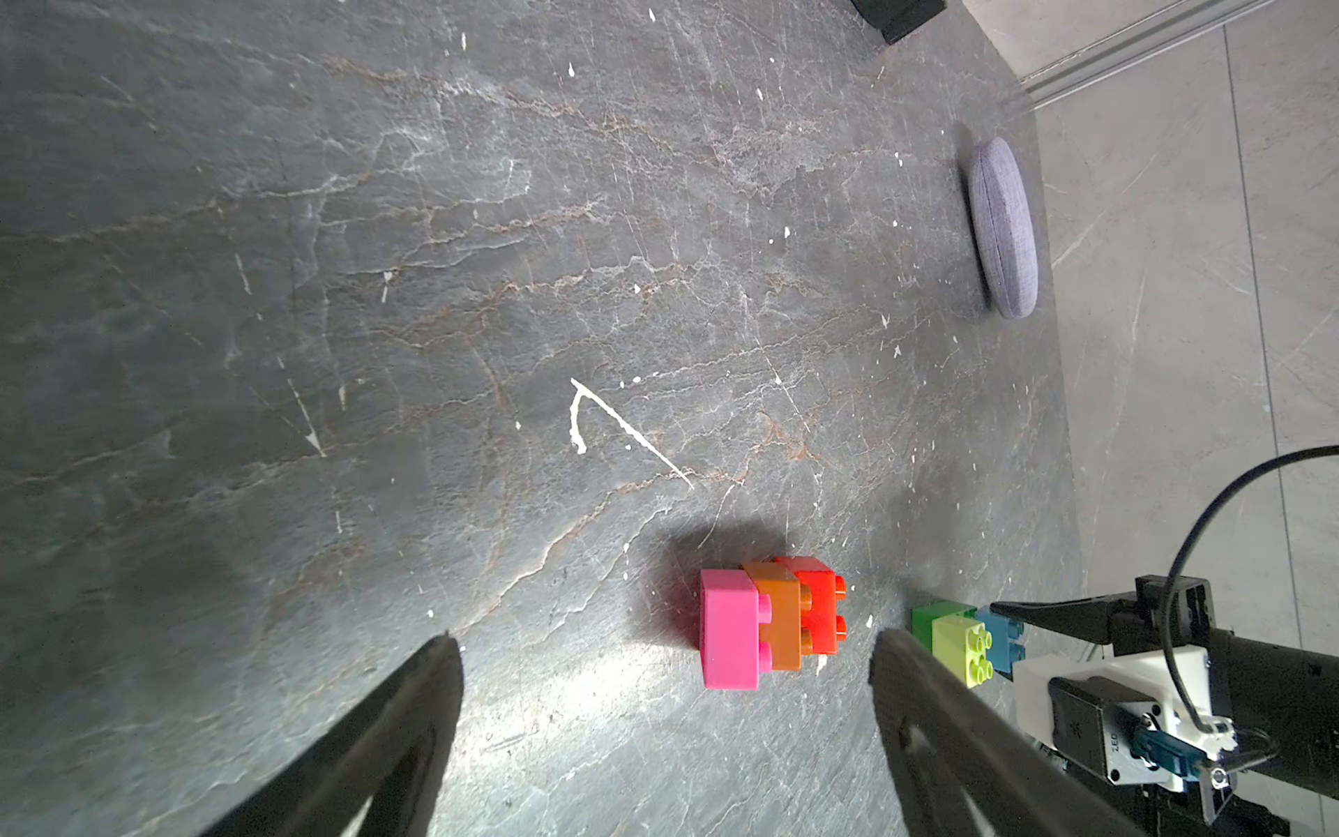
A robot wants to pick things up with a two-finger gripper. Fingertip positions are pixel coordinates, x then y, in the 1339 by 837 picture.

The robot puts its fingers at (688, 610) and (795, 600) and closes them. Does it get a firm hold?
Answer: No

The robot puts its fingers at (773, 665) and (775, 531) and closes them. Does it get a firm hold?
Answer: Yes

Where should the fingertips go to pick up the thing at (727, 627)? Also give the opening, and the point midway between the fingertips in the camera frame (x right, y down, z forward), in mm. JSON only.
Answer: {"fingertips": [[738, 697], [755, 518]], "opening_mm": 69, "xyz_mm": [34, 82, 202]}

